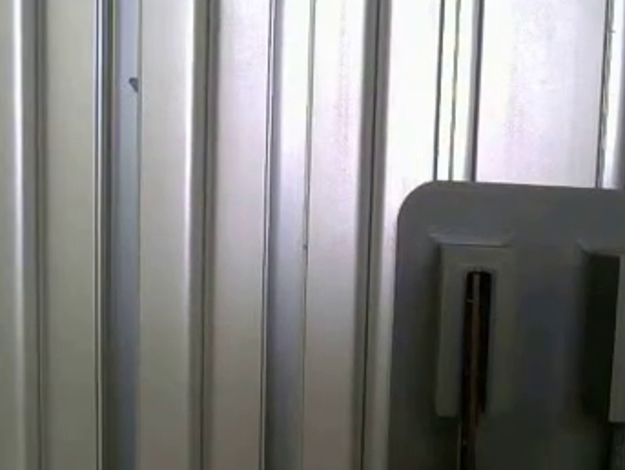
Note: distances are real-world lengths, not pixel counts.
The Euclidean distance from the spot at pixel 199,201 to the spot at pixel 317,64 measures 4 centimeters.
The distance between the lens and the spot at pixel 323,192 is 17 centimeters.
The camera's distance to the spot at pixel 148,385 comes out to 18 centimeters.
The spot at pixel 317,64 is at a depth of 17 centimeters.
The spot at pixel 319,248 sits 17 centimeters from the camera.
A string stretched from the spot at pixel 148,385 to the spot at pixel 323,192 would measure 6 centimeters.
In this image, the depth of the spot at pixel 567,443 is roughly 16 centimeters.
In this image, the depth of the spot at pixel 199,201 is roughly 18 centimeters.
